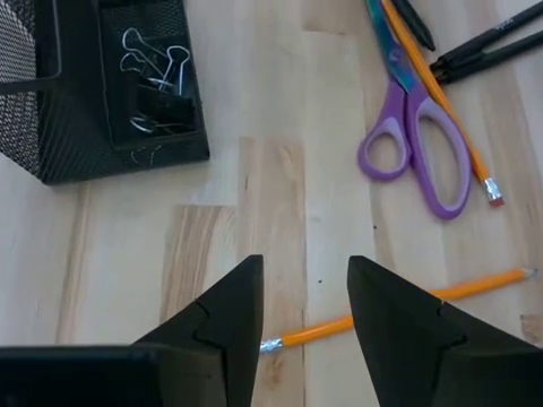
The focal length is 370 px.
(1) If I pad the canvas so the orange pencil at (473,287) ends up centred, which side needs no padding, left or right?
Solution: left
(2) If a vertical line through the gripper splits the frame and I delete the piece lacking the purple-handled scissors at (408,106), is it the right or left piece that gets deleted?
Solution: left
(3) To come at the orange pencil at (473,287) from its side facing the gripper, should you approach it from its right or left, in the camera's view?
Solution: left
